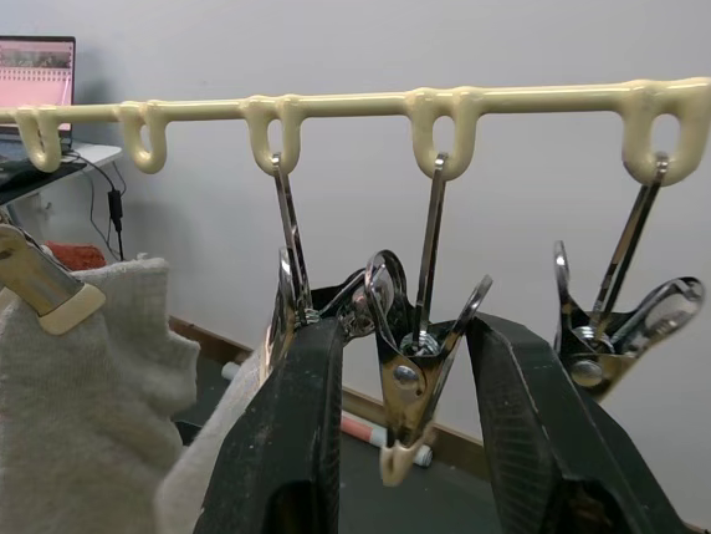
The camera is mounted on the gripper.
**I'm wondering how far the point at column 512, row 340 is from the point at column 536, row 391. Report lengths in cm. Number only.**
1.4

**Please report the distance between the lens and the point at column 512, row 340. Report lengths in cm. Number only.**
8.3

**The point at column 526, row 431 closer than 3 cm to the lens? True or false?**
False.

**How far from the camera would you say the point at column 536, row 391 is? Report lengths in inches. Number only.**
2.8

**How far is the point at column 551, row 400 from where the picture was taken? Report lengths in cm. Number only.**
6.9

